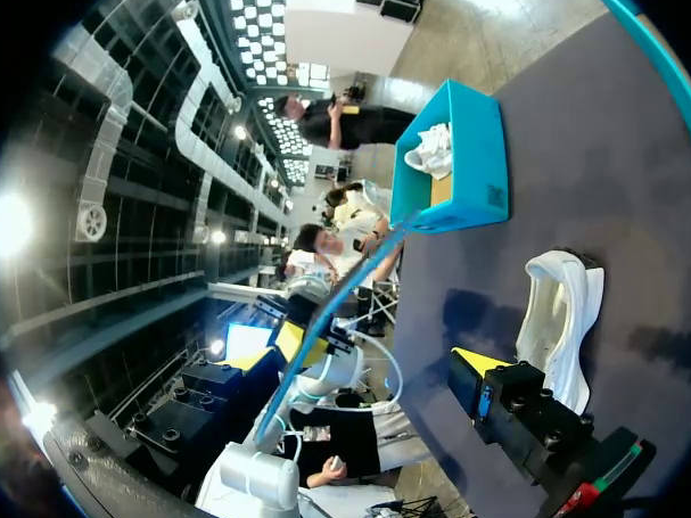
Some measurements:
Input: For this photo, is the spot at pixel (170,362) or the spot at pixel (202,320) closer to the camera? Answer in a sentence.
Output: That would be the spot at pixel (170,362).
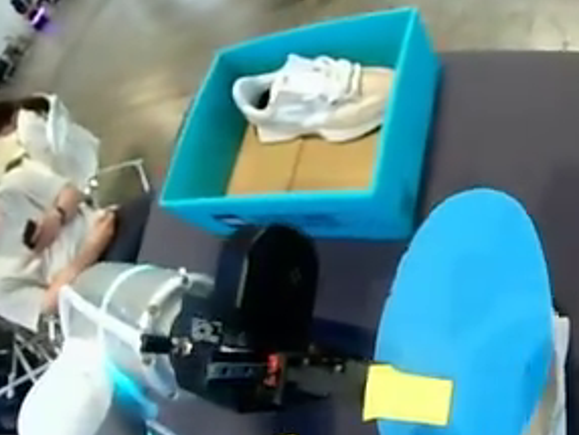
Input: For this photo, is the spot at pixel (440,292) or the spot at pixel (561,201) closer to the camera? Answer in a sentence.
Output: That would be the spot at pixel (440,292).
